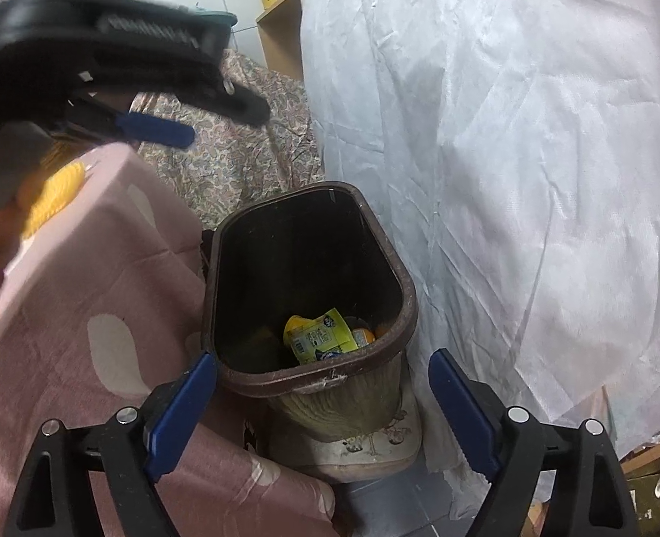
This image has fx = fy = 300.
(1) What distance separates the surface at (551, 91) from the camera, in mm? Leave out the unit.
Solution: 124
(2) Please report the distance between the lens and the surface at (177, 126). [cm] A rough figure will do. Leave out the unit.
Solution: 17
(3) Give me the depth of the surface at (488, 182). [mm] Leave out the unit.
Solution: 194
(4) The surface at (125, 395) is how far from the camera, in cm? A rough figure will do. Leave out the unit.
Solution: 15
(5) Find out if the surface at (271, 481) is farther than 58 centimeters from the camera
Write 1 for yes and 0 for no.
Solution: 0
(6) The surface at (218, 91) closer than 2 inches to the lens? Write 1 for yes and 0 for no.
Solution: 0
